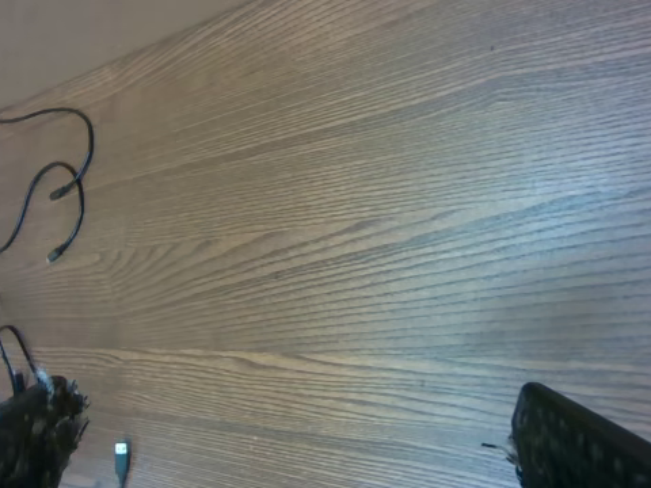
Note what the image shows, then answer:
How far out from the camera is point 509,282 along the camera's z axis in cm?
34.6

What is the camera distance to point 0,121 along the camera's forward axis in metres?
0.686

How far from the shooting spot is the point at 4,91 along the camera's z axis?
0.637m

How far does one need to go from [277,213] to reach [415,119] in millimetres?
158

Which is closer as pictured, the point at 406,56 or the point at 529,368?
the point at 529,368

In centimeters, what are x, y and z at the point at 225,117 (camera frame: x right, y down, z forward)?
(-11.0, -14.0, 47.9)

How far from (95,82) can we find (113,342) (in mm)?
353

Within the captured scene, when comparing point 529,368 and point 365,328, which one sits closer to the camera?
point 529,368

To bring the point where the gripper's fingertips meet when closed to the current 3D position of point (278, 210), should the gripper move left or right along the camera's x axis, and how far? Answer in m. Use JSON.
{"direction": "left", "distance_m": 0.042}

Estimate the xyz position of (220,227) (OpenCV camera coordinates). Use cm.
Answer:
(-11.4, -1.8, 47.3)

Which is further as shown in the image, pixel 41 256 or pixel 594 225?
pixel 41 256

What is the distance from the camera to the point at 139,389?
0.511 m

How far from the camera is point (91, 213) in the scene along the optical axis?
56.9 cm

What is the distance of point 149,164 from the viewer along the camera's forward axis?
1.729 ft

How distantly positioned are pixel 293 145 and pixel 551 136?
8.90 inches

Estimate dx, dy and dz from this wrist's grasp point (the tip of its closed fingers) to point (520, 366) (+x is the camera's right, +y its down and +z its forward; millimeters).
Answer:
(151, 58, 243)

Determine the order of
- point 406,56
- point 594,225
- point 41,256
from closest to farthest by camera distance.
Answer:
1. point 594,225
2. point 406,56
3. point 41,256

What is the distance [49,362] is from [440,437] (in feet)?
1.732

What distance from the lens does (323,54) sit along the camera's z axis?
1.411 ft

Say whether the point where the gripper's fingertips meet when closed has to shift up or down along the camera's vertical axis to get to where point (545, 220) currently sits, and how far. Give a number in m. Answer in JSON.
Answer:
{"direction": "up", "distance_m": 0.052}

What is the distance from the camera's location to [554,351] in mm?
330

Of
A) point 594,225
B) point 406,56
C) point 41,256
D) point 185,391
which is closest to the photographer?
point 594,225

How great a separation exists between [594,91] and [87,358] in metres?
0.613

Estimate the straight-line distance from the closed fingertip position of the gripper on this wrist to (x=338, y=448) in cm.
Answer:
33.8

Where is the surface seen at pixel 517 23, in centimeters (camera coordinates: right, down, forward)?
(15.2, -17.6, 35.5)

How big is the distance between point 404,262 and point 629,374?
17.4cm

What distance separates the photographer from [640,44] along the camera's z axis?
319 mm
